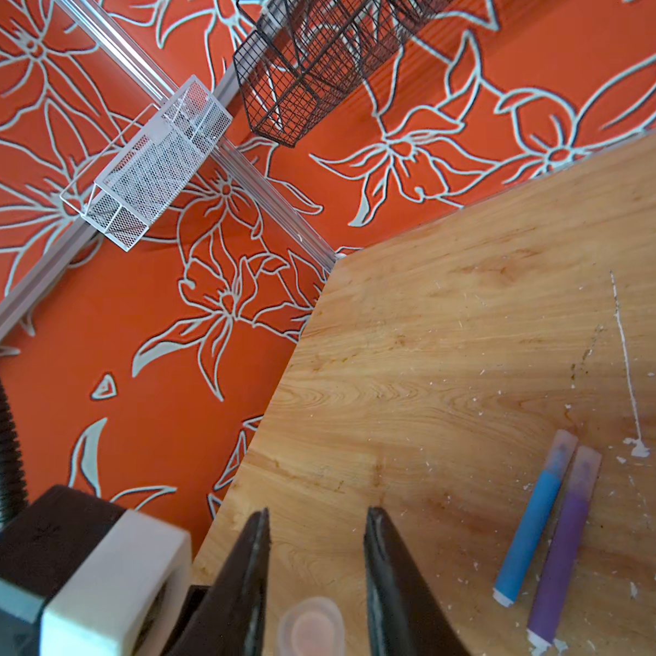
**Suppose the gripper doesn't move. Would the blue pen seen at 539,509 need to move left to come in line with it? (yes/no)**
yes

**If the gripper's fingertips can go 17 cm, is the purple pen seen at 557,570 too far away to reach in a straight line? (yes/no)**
yes

